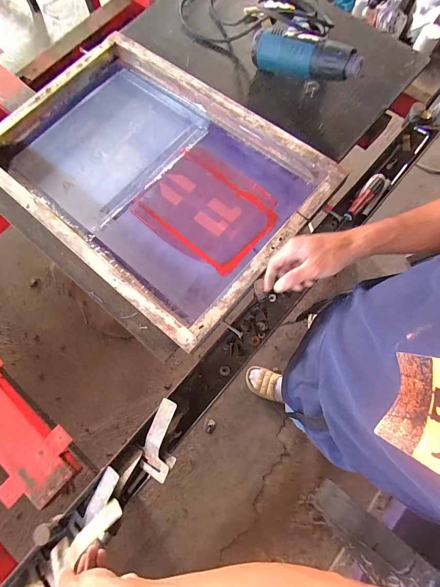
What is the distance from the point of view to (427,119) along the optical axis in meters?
0.695

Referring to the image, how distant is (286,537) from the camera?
1.078m

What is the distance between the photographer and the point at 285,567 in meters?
0.300

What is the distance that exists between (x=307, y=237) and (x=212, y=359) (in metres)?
0.260

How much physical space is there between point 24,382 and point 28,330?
223mm

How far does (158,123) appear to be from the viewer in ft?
2.254

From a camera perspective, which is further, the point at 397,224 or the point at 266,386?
the point at 266,386

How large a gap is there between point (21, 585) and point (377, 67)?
121.6cm

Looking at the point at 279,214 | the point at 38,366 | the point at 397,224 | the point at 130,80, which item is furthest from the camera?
the point at 38,366

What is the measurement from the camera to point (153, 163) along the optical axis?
655mm

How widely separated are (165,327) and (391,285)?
0.332 meters

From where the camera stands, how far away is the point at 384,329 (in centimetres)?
30.4

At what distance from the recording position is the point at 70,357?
50.96 inches

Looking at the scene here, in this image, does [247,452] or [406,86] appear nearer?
[406,86]

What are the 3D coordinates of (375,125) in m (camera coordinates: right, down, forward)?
(0.353, -0.379, 0.727)

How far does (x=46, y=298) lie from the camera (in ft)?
4.472

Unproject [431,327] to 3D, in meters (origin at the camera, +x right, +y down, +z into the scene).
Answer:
(0.176, 0.029, 0.256)

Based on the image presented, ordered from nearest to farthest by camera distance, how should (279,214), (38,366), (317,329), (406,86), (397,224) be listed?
(397,224)
(317,329)
(279,214)
(406,86)
(38,366)

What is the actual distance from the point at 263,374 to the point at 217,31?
1.089 m

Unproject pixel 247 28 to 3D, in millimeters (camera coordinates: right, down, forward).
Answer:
(64, -617, 755)

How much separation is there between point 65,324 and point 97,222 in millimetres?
882

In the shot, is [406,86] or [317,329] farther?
[406,86]

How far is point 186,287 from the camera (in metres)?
0.568
